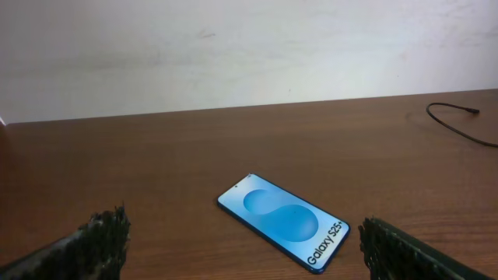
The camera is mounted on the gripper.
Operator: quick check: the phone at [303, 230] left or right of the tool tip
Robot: right
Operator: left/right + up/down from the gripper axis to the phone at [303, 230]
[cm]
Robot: 6.3 centimetres to the right and 14.9 centimetres down
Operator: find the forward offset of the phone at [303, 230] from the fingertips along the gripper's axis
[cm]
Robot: ~14.5 centimetres
